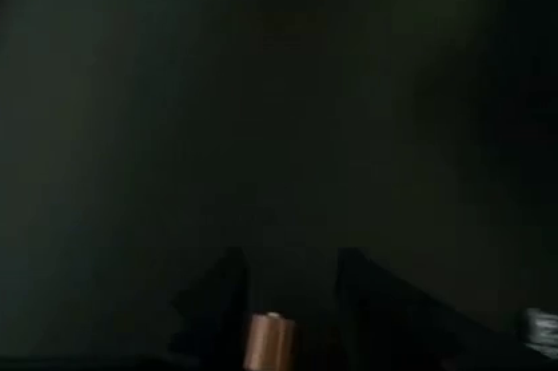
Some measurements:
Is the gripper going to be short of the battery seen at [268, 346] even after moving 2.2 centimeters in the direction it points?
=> no
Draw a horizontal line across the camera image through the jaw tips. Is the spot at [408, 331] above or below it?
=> below
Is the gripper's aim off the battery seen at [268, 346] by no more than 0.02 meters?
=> no
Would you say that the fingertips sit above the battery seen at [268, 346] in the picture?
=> yes
